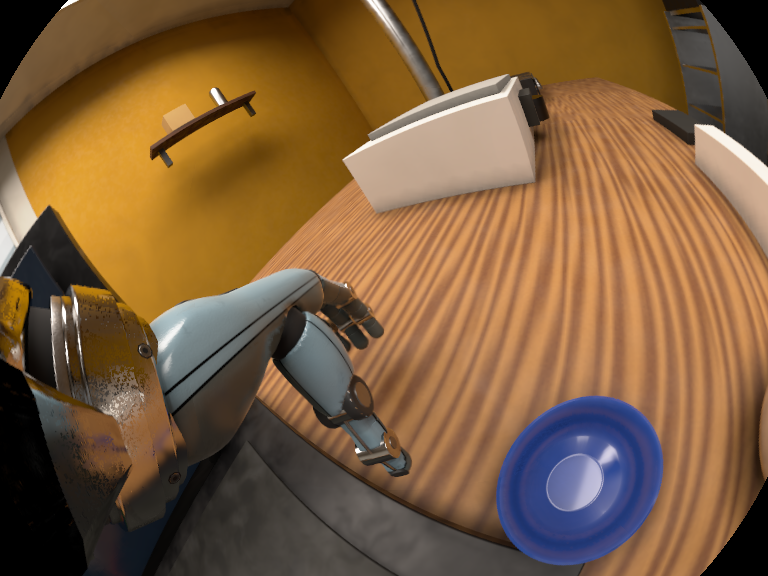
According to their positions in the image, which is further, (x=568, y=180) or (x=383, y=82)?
(x=383, y=82)

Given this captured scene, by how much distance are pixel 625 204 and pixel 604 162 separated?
0.518 ft

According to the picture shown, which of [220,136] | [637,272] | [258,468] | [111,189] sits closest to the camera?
[637,272]

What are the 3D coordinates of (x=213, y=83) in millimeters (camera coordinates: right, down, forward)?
(-1455, -1745, 1356)

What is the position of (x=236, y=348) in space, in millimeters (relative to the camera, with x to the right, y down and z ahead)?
(-41, 17, 62)

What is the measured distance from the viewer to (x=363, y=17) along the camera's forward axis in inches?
64.94

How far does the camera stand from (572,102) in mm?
639

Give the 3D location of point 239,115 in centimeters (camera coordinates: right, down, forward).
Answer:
(-123.1, -147.0, 160.8)

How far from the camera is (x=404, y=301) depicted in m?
0.331

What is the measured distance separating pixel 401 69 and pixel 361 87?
57.3 cm

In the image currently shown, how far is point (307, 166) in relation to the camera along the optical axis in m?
2.181

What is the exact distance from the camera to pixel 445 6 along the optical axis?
1.309 meters

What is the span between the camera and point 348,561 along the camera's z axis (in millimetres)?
107

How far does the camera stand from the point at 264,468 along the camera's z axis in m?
0.202

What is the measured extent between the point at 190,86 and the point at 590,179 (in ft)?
8.483

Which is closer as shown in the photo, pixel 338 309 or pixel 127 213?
pixel 338 309

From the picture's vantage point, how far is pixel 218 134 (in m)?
1.505

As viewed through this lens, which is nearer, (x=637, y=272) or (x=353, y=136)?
(x=637, y=272)

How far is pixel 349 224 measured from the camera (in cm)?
67.1

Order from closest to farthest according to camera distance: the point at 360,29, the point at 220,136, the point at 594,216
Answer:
the point at 594,216 < the point at 220,136 < the point at 360,29

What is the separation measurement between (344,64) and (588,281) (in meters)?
3.381

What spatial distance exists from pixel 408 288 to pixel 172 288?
5.899ft

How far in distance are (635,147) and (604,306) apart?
440 mm
